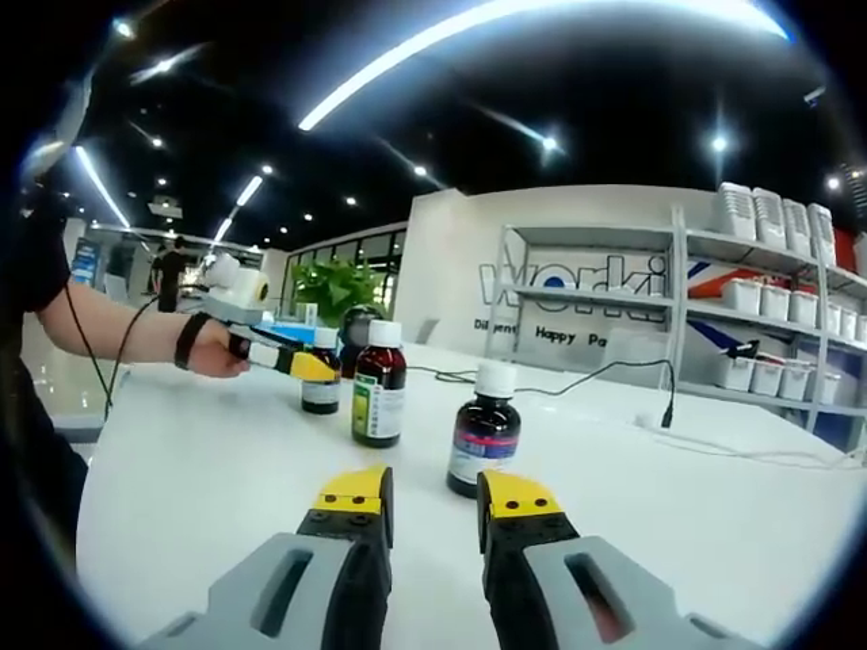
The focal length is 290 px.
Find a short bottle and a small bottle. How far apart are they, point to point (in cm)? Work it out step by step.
Short bottle: at (320, 396), depth ≈ 30.3 cm
Small bottle: at (489, 423), depth ≈ 18.6 cm
Gap in the image plane ≈ 17.5 cm
Depth gap = 30.3 − 18.6 = 11.7 cm
Distance = √(gap in the image plane² + depth gap²) = √(17.5² + 11.7²) = 21.1 cm
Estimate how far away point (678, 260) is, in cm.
149.6
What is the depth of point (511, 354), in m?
2.763
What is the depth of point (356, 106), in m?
1.945
